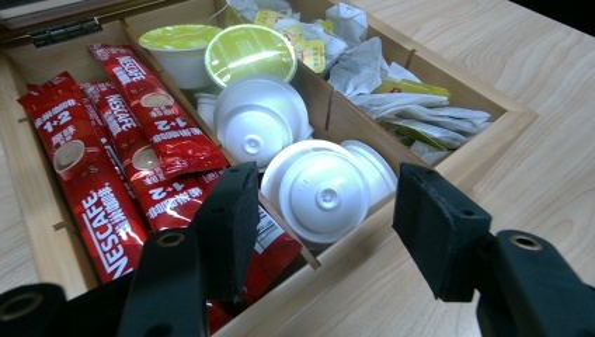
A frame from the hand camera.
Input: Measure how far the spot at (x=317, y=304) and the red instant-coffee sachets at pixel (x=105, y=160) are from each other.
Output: Around 0.107 metres.
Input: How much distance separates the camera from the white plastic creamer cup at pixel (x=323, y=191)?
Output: 0.120 metres from the camera.
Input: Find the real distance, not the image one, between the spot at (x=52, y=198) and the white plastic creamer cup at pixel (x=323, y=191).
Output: About 0.110 metres, straight-line.
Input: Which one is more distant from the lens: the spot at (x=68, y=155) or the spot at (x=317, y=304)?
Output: The spot at (x=68, y=155).
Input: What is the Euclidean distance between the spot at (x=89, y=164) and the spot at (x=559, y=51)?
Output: Straight line: 0.469 metres.
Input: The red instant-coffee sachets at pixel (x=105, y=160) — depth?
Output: It's roughly 0.133 metres from the lens.
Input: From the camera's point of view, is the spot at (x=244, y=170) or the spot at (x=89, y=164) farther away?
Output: the spot at (x=89, y=164)
